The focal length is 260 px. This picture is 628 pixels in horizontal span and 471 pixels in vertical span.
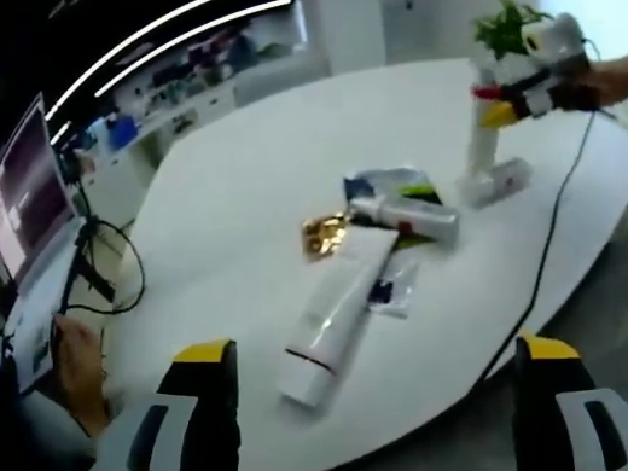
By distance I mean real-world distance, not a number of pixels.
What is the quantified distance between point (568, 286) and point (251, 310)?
1.089 ft

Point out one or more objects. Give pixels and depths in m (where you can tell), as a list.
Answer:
- round white bench [236, 178]: 0.489 m
- red band [405, 226]
- dark green packet [401, 192]

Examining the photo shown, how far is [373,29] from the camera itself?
6.864ft

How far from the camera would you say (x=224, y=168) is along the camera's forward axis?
0.546 meters

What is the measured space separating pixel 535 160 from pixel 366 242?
1.111ft

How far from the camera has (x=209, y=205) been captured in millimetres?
443

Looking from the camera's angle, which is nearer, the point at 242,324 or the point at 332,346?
the point at 332,346

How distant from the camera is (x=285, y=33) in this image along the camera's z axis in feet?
11.537

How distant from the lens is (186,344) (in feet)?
0.824

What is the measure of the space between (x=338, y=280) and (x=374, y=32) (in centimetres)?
300.4

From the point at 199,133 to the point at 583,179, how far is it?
1175mm

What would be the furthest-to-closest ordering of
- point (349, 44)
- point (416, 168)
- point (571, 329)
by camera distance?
1. point (349, 44)
2. point (416, 168)
3. point (571, 329)

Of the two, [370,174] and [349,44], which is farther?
[349,44]

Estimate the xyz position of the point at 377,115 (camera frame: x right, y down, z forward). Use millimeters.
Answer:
(138, -282, 541)

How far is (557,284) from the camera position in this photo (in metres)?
0.163

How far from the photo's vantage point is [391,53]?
9.083 ft

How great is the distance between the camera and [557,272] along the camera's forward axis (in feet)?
0.560

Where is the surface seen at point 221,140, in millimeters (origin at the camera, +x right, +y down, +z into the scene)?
(-294, -282, 713)
